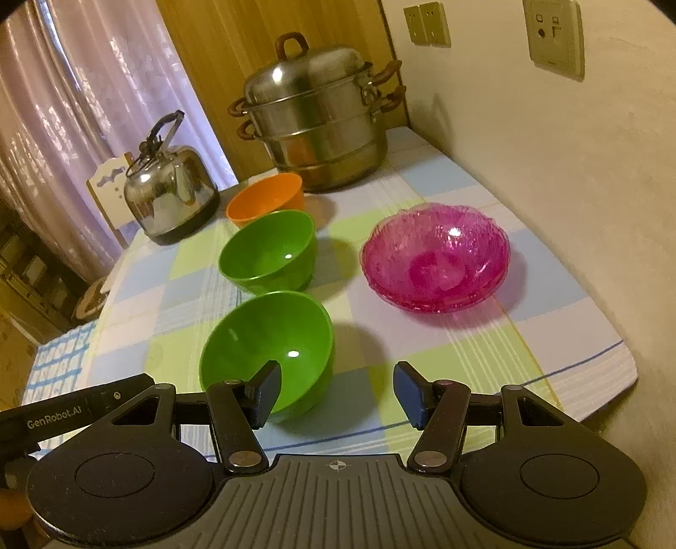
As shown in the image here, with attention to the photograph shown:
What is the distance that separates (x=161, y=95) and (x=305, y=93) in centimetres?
133.1

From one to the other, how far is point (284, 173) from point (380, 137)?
0.209m

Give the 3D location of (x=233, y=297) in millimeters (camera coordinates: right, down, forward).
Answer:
(-170, 13, 502)

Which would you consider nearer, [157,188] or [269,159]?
[157,188]

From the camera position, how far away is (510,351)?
0.985 ft

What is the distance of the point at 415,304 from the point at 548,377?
16.7 cm

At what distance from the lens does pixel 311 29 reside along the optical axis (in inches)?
22.56

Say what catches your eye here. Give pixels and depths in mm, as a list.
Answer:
- steel kettle (169, 190): 621 mm
- steel steamer pot (317, 118): 515 mm
- orange bowl (266, 197): 599 mm

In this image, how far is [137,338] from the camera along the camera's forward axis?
49.9 centimetres

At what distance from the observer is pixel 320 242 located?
52.7cm

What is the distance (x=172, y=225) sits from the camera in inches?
26.37

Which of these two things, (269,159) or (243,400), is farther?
(269,159)

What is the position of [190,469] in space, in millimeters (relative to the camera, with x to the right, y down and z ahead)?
(-28, 35, 50)

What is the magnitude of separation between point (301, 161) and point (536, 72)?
17.98 inches

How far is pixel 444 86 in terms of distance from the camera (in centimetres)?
50.1

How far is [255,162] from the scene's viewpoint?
800 millimetres

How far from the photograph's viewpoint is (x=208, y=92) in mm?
638
